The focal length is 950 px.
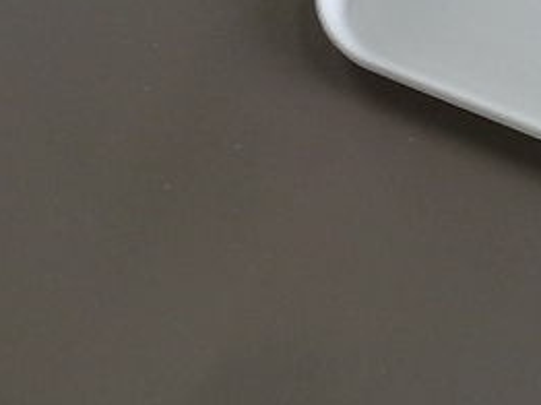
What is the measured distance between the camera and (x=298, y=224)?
0.339m

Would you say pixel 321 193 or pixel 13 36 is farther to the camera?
pixel 13 36

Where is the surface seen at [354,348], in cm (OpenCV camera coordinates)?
(2.8, 4.9, 32.2)

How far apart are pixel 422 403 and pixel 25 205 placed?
0.535ft

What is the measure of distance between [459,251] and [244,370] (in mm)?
83

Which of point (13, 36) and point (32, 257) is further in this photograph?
point (13, 36)

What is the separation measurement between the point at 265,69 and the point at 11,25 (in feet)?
0.358

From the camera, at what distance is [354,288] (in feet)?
1.075

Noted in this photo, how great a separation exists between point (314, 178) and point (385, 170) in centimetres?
2.5

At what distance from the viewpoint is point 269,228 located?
0.341 m

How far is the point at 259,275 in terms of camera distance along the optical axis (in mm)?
336

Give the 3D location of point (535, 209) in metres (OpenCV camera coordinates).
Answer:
(0.090, 0.003, 0.321)

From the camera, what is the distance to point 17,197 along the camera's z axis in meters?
0.366

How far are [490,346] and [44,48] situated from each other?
8.16 inches

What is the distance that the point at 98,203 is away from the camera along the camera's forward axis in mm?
358

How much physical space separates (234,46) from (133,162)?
2.30 inches

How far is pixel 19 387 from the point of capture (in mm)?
344

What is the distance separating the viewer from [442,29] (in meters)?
0.346

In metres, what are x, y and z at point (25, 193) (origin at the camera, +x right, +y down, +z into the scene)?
(-0.092, -0.004, 0.366)

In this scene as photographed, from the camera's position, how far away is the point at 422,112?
1.116 ft
